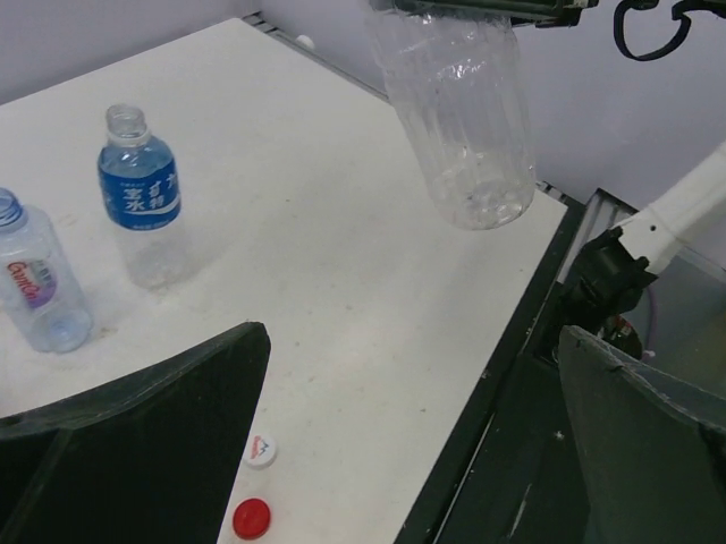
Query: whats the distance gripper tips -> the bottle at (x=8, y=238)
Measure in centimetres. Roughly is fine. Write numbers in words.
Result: thirty-seven centimetres
